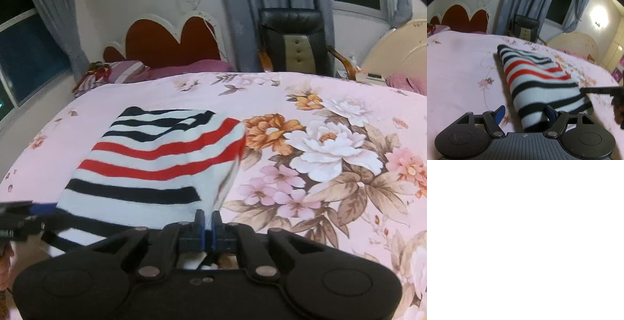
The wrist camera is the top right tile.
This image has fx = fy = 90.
From the lens, the pink floral bedspread at column 458, row 74 is about 20.0 cm away.
Comparing pixel column 518, row 8 with the folded striped garment at column 538, row 86, the nearer to the camera is the folded striped garment at column 538, row 86.
The distance from the camera to pixel column 538, row 51 is 46.7 cm.
The additional distance from the camera to pixel column 555, row 35, beyond pixel column 545, row 74, is 149.1 cm.
The camera sees pixel column 561, row 156 at a depth of 4.1 cm.
